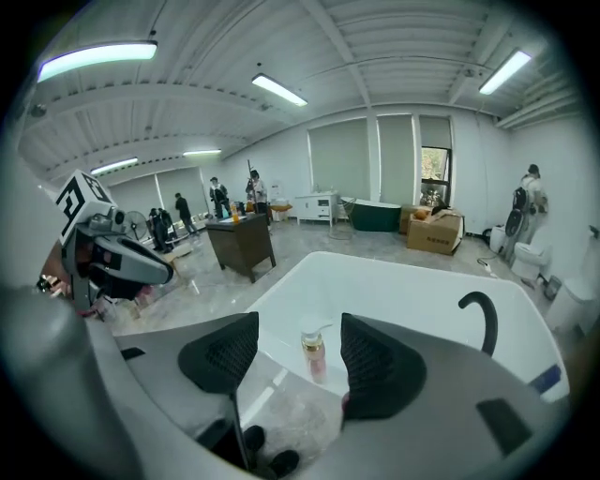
Q1. Is it the spot at (321, 115) or the spot at (177, 226) that's closer to the camera?
A1. the spot at (321, 115)

Q2. Is it the spot at (227, 233) or the spot at (377, 157) that's closer to the camera?
A2. the spot at (227, 233)

Q3. Is it the spot at (228, 181) or the spot at (391, 216) that's closer to the camera?
A3. the spot at (391, 216)

Q4. Please report the distance between the lens and the spot at (295, 167). Round it.
A4. 13 ft

Q5. Distance between the spot at (227, 233) and the spot at (228, 181) please
Round it.
A5. 15 ft

Q6. How much distance lies between the spot at (391, 216) and the spot at (295, 167), point to point? Round it.
A6. 9 ft

